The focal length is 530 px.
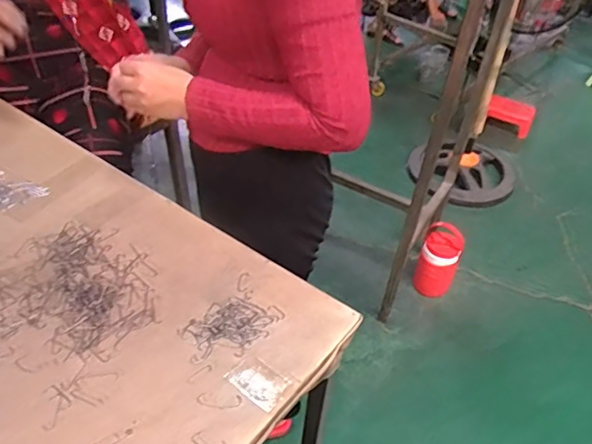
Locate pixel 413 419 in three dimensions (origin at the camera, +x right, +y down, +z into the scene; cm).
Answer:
(34.0, 57.5, 149.8)

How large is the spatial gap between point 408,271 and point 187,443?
1.400 metres

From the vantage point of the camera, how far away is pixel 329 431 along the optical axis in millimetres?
1445

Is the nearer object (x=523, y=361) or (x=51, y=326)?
(x=51, y=326)

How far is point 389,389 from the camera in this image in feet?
5.108

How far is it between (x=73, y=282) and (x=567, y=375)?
153.9 centimetres

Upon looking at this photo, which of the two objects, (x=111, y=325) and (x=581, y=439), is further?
(x=581, y=439)

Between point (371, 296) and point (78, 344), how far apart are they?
1423 millimetres

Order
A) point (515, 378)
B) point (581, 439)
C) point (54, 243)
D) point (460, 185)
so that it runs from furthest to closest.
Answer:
1. point (460, 185)
2. point (515, 378)
3. point (581, 439)
4. point (54, 243)

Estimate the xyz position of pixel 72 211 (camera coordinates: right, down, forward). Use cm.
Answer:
(-34.4, -1.5, 84.1)

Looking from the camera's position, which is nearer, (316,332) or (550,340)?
(316,332)

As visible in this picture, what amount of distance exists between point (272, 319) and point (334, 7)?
0.382 m

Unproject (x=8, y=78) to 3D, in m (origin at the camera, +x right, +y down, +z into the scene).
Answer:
(-0.639, -0.318, 1.239)

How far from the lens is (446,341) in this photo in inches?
65.07

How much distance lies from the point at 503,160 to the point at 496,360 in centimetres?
131.4

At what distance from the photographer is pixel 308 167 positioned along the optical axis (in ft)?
2.749

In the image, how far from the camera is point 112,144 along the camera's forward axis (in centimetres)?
113.1

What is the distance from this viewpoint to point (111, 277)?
28.37 inches

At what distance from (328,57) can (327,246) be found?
1434 millimetres

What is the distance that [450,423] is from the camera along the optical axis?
148.7cm

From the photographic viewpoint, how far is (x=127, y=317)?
67.7 centimetres

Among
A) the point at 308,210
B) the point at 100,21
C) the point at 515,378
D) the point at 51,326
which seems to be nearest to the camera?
the point at 51,326

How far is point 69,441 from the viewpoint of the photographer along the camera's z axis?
1.801ft
